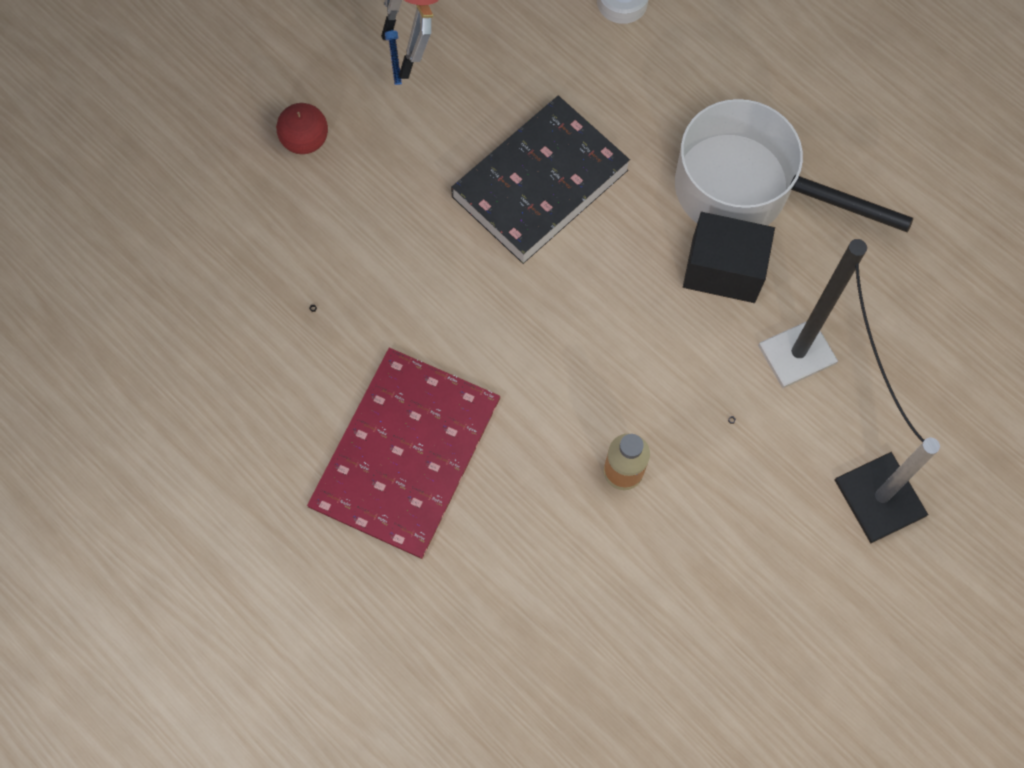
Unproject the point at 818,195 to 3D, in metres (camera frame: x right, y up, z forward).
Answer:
(0.423, 0.260, 2.001)

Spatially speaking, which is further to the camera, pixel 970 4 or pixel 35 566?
pixel 970 4

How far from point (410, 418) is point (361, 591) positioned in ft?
0.799

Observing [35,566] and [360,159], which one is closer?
[35,566]

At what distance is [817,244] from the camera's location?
6.833 feet

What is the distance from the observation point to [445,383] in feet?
6.534

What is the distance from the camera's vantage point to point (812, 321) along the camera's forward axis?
74.36 inches

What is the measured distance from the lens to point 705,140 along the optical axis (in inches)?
83.93

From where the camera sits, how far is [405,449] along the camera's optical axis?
195.9 centimetres

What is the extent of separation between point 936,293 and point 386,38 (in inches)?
34.03

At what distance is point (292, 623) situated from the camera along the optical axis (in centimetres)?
188.8

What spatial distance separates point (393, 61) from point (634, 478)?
695 millimetres

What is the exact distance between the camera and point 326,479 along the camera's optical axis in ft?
6.375

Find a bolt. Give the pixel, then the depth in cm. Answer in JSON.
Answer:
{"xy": [394, 55], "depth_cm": 207.9}

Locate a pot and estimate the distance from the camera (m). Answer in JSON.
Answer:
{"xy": [753, 168], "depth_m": 2.118}

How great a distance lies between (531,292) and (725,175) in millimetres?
339

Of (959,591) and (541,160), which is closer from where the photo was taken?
(959,591)

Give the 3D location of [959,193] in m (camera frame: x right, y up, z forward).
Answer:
(0.652, 0.278, 2.114)

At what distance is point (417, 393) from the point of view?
1986 mm
